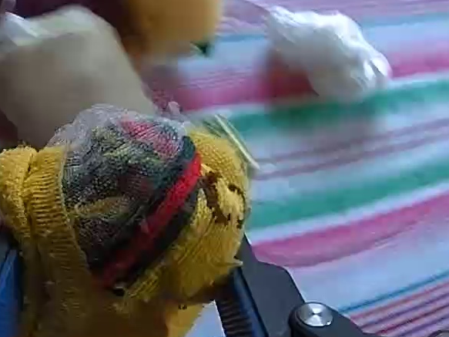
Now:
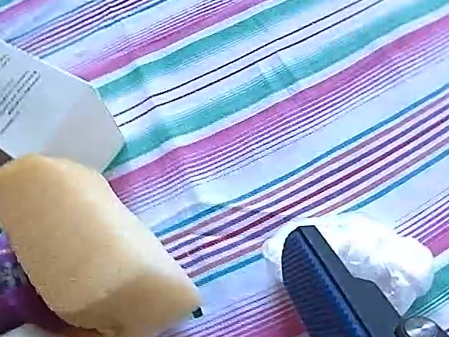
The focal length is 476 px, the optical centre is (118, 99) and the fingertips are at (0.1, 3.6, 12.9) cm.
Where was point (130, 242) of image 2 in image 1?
out of view
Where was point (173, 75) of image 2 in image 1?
out of view
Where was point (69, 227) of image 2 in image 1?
out of view
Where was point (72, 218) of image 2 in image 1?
out of view
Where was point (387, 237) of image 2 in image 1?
[360, 38]
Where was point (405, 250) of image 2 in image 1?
[373, 51]
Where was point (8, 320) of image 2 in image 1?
out of view
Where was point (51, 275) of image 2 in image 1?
out of view
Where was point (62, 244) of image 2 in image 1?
out of view
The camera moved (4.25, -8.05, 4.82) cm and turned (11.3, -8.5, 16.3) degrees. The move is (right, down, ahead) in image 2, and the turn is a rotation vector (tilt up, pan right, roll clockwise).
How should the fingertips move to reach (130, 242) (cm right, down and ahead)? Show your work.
In image 1: out of view, so can't triangulate
Depth ≈ 14.3 cm
Right of the camera = (x - centre x) × depth / focal length = (130 - 118) × 14.3 / 476 = 0.4 cm
Down from the camera = (y - centre y) × depth / focal length = (242 - 99) × 14.3 / 476 = 4.3 cm
From the fingertips = (right, down, depth) - fingertips = (0.4, 4.3, 14.3) - (0.1, 3.6, 12.9) = (0.3, 0.7, 1.4) cm
Between the fingers? maybe
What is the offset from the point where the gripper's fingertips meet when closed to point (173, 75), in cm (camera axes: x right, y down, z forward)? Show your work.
In image 1: out of view, so can't triangulate
Depth ≈ 27.4 cm
Right of the camera = (x - centre x) × depth / focal length = (173 - 118) × 27.4 / 476 = 3.2 cm
Down from the camera = (y - centre y) × depth / focal length = (75 - 99) × 27.4 / 476 = -1.4 cm
From the fingertips = (right, down, depth) - fingertips = (3.2, -1.4, 27.4) - (0.1, 3.6, 12.9) = (3.1, -5.0, 14.5) cm
Between the fingers? no
